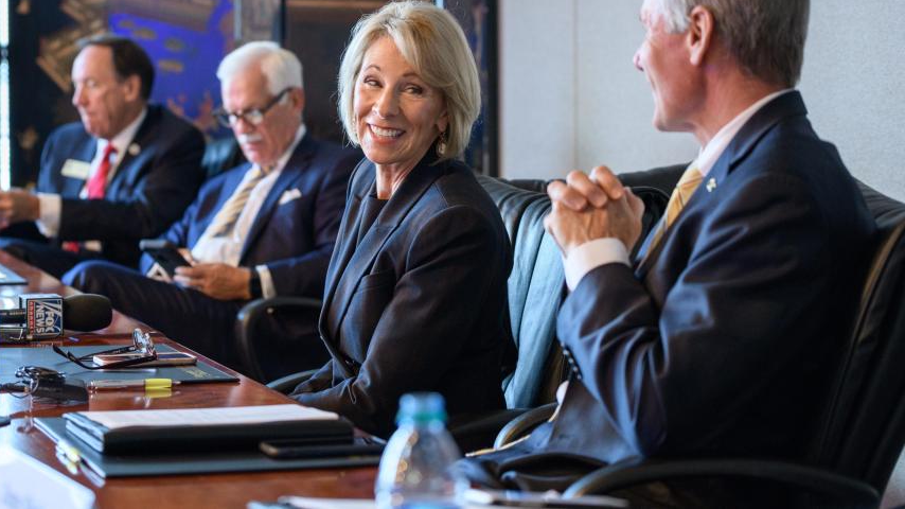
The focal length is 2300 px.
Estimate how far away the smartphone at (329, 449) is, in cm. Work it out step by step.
Opposite edges: (260, 452), (384, 445)
Actual size across the view ≈ 15.2 cm
Size in pixels = √((384 − 260)² + (452 − 445)²) = 124 px
Depth = focal length × actual size ÷ size in pixels = 2300 × 15.2 ÷ 124 = 281.9 cm
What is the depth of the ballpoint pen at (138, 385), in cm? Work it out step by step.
Opposite edges: (88, 384), (178, 384)
Actual size across the view ≈ 12.5 cm
Size in pixels = 178 − 88 = 90 px
Depth = focal length × actual size ÷ size in pixels = 2300 × 12.5 ÷ 90 = 319.4 cm
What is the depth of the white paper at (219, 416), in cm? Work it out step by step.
Opposite edges: (71, 421), (327, 411)
Actual size across the view ≈ 32.3 cm
Size in pixels = √((327 − 71)² + (421 − 411)²) = 256 px
Depth = focal length × actual size ÷ size in pixels = 2300 × 32.3 ÷ 256 = 290.2 cm
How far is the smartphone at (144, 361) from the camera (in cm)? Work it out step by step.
Opposite edges: (91, 360), (197, 357)
Actual size across the view ≈ 15.5 cm
Size in pixels = √((197 − 91)² + (360 − 357)²) = 106 px
Depth = focal length × actual size ÷ size in pixels = 2300 × 15.5 ÷ 106 = 336.3 cm
